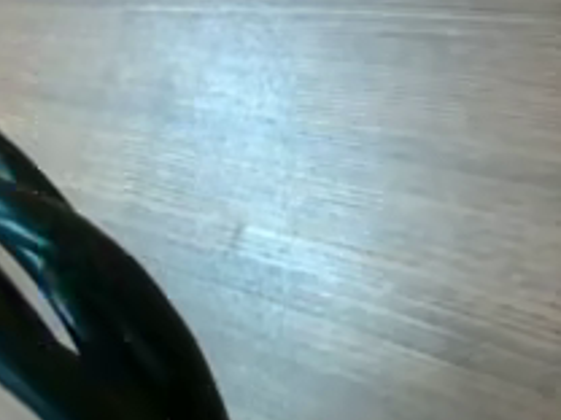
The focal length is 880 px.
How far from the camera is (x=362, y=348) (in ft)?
1.088

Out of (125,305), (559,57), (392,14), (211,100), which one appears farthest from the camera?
(211,100)

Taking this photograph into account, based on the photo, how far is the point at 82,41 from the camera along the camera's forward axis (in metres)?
0.448

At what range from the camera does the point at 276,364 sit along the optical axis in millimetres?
349

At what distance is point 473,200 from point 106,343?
0.251 m

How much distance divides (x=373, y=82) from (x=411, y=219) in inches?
2.35

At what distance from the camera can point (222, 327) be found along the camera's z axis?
36.6cm

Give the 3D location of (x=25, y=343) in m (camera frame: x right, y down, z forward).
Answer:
(-0.025, 0.013, 0.083)

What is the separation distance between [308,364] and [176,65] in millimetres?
157

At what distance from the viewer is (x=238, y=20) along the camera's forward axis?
39.8cm

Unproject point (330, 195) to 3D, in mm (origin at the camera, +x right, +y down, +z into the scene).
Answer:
(19, -5, 353)

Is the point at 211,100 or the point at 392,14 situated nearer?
the point at 392,14

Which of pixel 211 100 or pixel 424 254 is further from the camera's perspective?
pixel 211 100

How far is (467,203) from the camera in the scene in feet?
1.062

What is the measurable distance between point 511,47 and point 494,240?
7.1 centimetres

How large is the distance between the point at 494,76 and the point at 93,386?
0.897ft

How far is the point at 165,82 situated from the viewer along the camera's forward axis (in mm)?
412

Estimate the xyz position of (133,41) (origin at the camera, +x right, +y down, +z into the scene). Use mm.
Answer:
(-72, -82, 428)

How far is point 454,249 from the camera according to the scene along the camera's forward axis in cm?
32.3

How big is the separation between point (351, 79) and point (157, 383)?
0.929ft

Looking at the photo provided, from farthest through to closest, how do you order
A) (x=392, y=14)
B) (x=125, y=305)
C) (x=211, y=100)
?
(x=211, y=100) > (x=392, y=14) > (x=125, y=305)

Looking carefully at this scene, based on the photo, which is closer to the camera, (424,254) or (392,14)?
(424,254)

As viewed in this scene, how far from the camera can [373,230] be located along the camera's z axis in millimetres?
341
